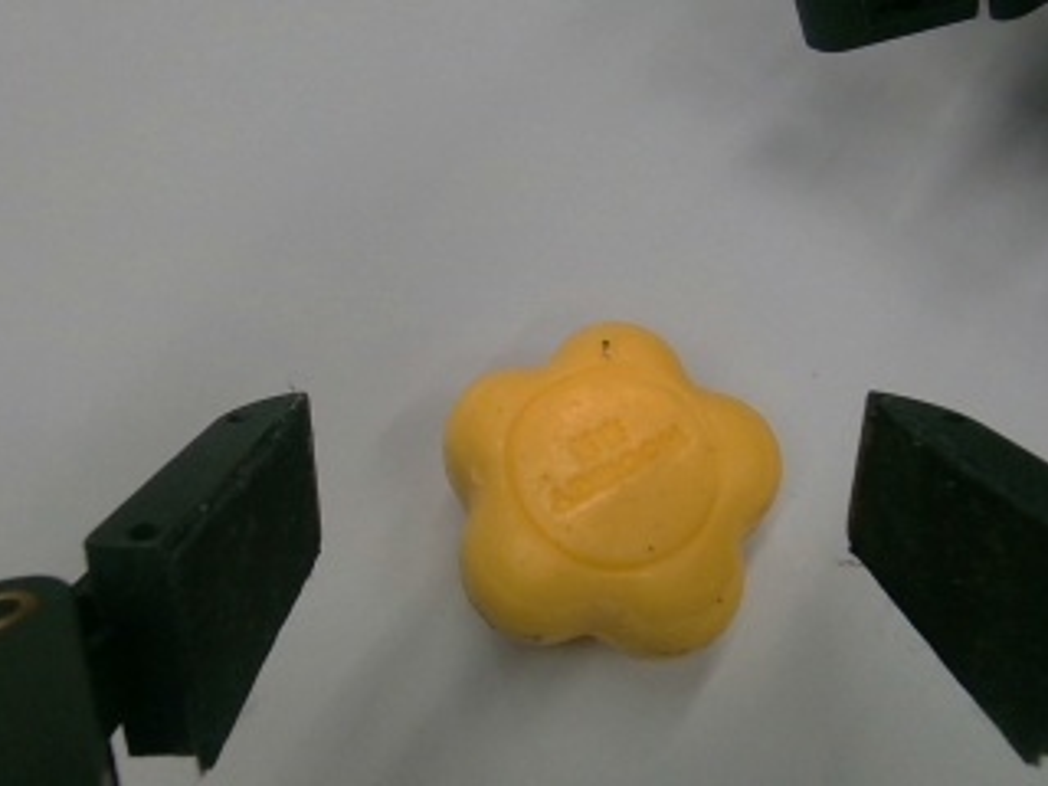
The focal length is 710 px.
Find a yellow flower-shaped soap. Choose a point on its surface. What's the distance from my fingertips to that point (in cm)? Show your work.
Where the fingertips would meet: pixel (571, 440), depth: about 11.4 cm
Yellow flower-shaped soap: pixel (614, 466), depth: about 12.8 cm
Forward = object depth - fingertip depth = 12.8 - 11.4 = 1.4 cm
Right of the fingertips: about 0.9 cm
Down from the fingertips: about 0.6 cm
Straight-line distance = sqrt(forward^2 + right^2 + down^2) = sqrt(1.4^2 + 0.9^2 + 0.6^2) = 1.8 cm
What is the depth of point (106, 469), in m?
0.166
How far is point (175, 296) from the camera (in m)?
0.186
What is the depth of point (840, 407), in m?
0.169
